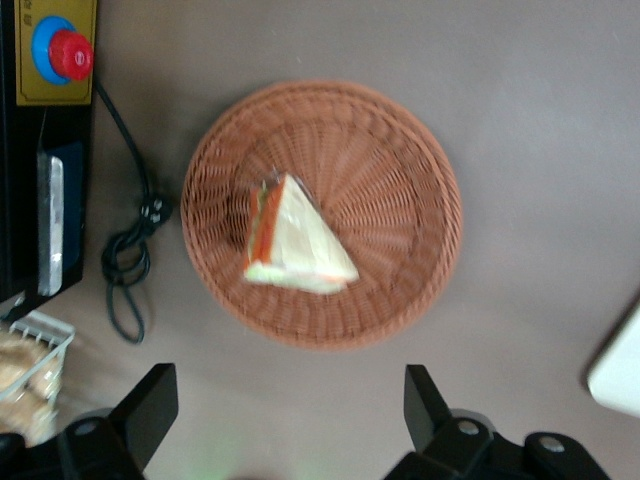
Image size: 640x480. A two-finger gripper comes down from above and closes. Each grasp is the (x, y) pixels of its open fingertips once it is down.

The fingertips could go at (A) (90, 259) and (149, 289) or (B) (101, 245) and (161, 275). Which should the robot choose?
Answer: B

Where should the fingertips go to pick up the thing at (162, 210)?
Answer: [[116, 221], [158, 244]]

